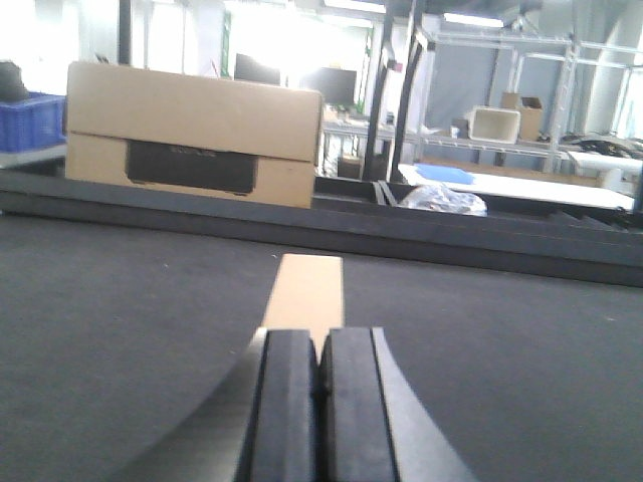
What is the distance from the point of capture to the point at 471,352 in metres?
0.632

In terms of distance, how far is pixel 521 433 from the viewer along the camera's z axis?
1.591ft

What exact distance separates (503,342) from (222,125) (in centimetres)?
60.7

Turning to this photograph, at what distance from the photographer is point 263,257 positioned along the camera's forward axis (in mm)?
878

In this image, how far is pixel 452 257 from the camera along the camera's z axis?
0.961m

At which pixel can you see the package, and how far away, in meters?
(306, 292), 0.383 meters

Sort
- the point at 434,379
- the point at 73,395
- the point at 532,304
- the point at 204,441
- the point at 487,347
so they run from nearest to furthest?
the point at 204,441 → the point at 73,395 → the point at 434,379 → the point at 487,347 → the point at 532,304

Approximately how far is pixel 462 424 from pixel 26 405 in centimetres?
40.4

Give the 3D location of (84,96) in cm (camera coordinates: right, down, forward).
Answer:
(-41.9, -22.8, 92.1)

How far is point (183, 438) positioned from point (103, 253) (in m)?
0.812

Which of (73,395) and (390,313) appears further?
(390,313)

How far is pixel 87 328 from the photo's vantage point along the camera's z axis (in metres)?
0.586

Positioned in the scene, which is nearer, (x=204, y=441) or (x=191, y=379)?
(x=204, y=441)

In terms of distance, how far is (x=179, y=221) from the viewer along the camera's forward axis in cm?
95.9

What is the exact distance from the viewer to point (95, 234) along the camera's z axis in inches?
35.98

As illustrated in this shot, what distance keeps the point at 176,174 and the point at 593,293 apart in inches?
31.26

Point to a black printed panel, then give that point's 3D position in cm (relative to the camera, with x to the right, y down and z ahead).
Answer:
(191, 169), at (-23.3, -9.9, 95.7)

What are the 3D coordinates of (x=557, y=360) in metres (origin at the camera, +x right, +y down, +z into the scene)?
(0.307, 0.176, 0.634)

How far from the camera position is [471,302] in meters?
0.791
